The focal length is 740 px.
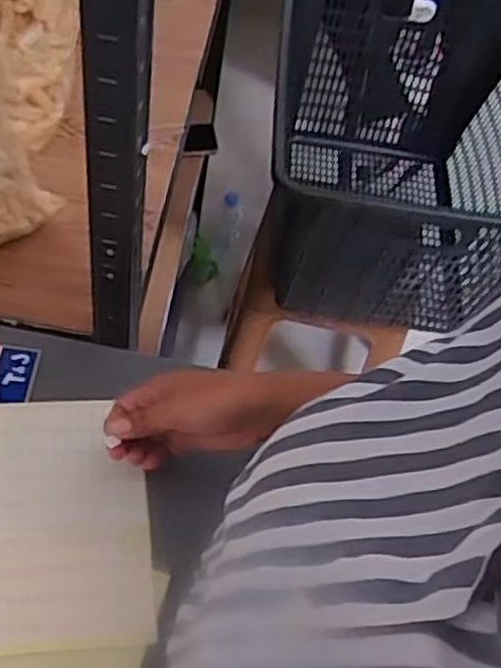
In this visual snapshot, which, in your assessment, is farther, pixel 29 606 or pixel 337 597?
pixel 29 606

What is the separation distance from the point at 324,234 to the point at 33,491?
1.823 ft

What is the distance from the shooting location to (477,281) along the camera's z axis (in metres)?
1.065

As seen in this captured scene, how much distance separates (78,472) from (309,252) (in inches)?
21.11

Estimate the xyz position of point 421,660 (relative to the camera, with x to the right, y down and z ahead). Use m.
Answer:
(0.053, 0.102, 0.230)

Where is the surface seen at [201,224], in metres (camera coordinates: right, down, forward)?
(-0.109, -0.235, 1.649)

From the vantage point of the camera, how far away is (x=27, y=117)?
77.0 cm

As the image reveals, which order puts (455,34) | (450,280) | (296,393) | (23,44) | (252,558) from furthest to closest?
1. (455,34)
2. (450,280)
3. (23,44)
4. (296,393)
5. (252,558)

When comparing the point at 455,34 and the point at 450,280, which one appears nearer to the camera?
the point at 450,280

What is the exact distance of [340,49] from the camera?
132.5 centimetres

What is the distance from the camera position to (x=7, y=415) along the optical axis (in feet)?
1.950

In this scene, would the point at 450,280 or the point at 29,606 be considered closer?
the point at 29,606

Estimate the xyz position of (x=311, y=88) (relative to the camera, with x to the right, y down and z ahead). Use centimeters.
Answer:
(10.1, -42.3, 135.8)

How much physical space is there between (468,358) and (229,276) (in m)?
1.495

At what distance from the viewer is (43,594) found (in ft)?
1.701

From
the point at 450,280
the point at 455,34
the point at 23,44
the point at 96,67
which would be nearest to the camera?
the point at 96,67

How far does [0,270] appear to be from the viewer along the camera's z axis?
0.710m

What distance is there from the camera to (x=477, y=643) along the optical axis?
0.226 m

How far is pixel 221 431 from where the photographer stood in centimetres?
53.9

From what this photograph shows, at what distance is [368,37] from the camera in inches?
51.98

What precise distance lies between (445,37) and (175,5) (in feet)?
1.725

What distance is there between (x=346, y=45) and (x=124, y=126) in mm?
904

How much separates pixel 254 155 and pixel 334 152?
0.313 metres
